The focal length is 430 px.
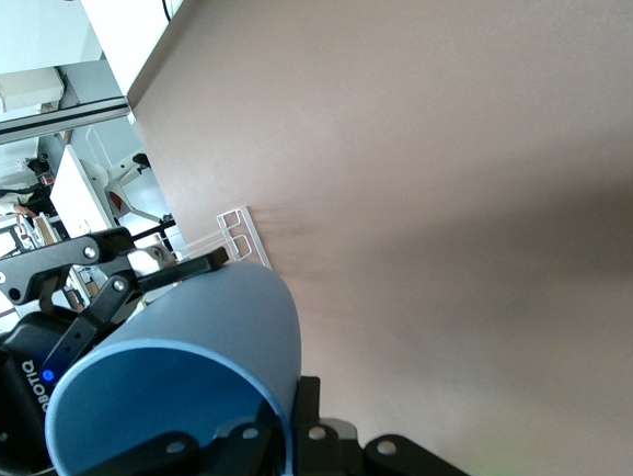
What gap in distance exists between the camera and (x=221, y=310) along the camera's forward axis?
0.15 m

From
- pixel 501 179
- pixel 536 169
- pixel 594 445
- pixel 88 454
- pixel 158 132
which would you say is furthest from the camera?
pixel 158 132

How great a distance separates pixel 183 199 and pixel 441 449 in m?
0.85

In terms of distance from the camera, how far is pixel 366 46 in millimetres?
488

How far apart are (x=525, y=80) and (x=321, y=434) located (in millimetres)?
368

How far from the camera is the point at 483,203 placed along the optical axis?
45.0 cm

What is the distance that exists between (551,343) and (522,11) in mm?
332

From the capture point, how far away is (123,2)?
0.93 m

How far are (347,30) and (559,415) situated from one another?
0.51m

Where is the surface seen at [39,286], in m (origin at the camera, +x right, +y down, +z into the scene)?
(-0.151, 0.027, 0.231)

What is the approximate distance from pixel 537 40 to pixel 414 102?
14.0 centimetres

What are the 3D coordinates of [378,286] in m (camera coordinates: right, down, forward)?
(0.095, 0.075, 0.646)

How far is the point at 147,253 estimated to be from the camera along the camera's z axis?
22.2 centimetres

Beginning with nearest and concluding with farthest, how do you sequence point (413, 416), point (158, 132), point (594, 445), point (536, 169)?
point (536, 169)
point (594, 445)
point (413, 416)
point (158, 132)

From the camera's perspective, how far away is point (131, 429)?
16.3 centimetres

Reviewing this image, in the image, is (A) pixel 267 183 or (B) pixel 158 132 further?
(B) pixel 158 132

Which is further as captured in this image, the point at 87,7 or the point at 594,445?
the point at 87,7

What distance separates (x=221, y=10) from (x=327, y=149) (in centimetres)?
29.1

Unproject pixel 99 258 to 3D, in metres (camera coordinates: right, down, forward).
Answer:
(-0.109, 0.010, 0.214)

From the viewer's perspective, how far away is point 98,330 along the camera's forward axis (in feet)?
0.71

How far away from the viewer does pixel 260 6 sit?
0.60 metres

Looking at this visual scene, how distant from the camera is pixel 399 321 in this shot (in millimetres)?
639
